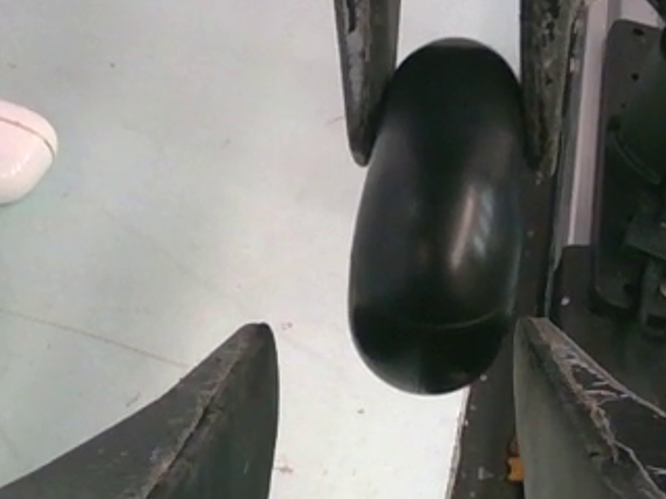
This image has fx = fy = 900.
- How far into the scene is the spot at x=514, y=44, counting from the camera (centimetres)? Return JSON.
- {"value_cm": 47.4}
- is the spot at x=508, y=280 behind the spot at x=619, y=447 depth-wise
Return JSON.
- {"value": true}
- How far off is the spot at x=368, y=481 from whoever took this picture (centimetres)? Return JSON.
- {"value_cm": 31.2}
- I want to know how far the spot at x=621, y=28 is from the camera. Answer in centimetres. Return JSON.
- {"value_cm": 47.6}
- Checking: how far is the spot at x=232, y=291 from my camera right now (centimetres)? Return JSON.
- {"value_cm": 35.6}
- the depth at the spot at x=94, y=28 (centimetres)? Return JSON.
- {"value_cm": 44.3}
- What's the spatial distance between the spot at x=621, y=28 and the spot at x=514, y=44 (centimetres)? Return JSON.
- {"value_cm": 6.1}
